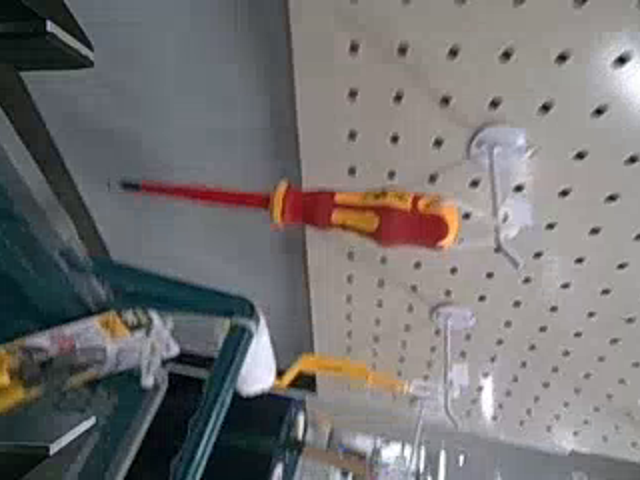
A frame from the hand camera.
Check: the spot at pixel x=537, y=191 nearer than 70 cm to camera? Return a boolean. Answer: true
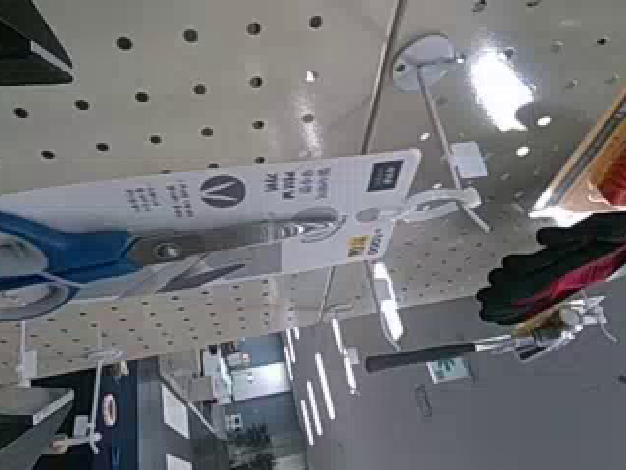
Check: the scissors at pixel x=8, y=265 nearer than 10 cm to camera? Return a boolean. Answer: false
